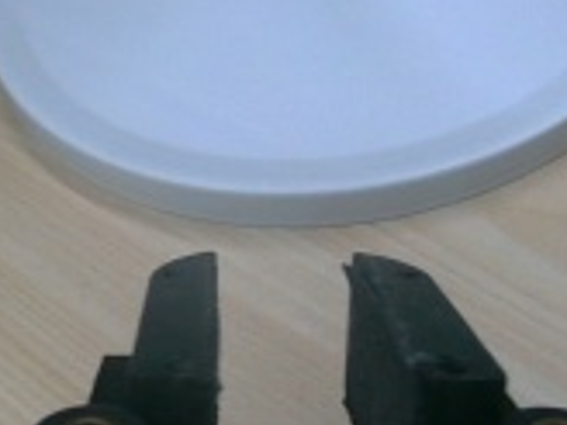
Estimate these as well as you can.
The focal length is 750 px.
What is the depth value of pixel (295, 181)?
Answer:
0.179m
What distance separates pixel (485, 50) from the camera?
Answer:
0.201m
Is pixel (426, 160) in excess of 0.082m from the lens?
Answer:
yes
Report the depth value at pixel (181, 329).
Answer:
0.079m
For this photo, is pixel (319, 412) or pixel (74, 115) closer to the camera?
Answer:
pixel (319, 412)
